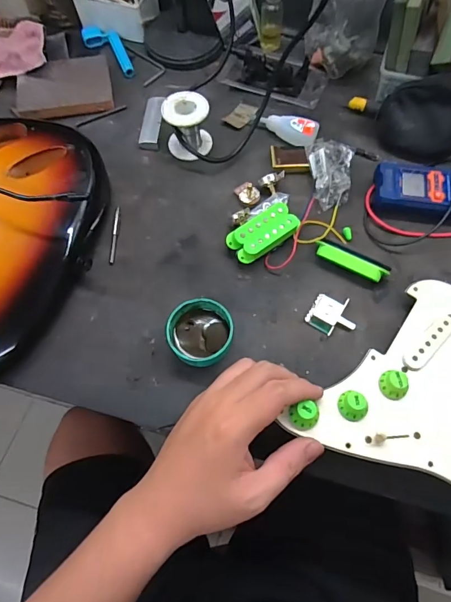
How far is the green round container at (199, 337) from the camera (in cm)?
37.9
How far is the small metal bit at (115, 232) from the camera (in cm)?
43.8
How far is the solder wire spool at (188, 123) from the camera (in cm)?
47.0
